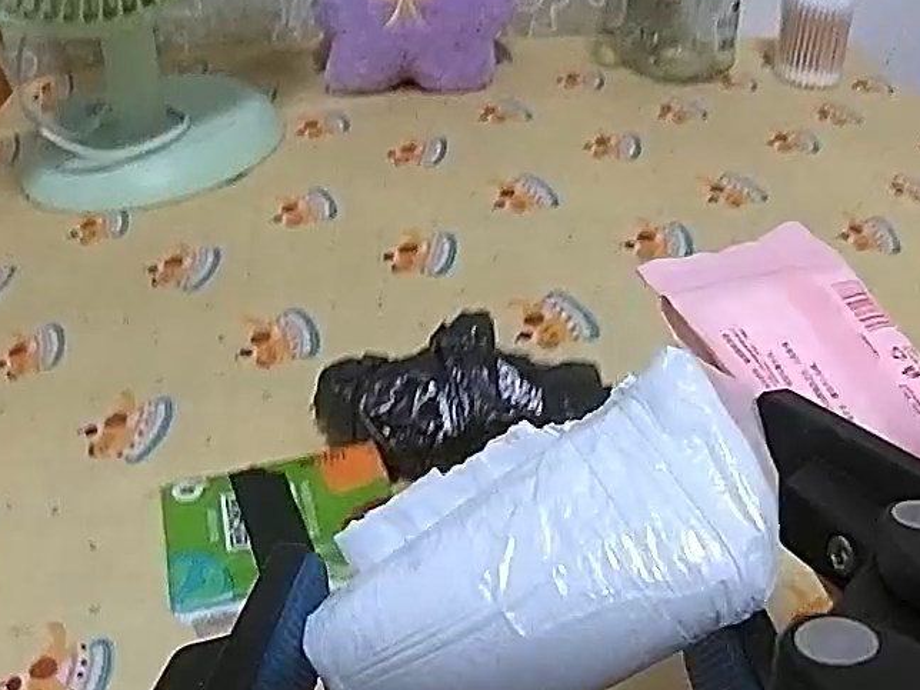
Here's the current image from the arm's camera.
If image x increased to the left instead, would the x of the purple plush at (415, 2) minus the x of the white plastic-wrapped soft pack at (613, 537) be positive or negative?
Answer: Positive
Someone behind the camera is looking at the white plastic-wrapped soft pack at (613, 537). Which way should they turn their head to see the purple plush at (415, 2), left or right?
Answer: Left
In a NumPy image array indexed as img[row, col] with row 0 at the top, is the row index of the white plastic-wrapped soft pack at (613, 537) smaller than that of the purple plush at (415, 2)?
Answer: No
